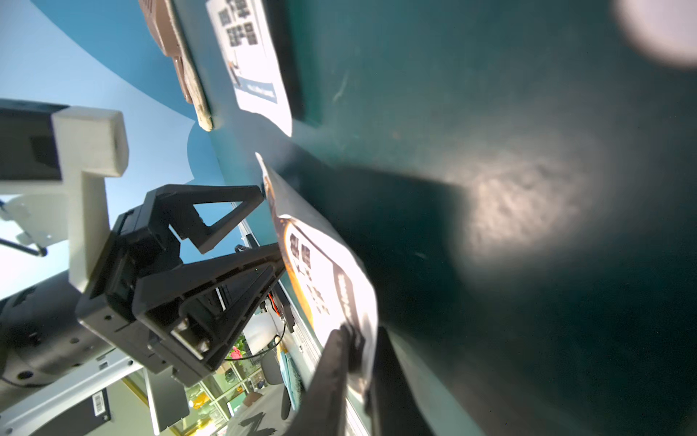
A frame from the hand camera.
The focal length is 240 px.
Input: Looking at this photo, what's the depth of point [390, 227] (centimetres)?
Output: 7.8
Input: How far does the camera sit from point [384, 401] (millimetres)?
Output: 61
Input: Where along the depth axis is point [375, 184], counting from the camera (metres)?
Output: 0.077
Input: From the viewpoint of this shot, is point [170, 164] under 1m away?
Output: Yep
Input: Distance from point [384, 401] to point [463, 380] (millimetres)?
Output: 29
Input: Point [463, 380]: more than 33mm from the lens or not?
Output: Yep
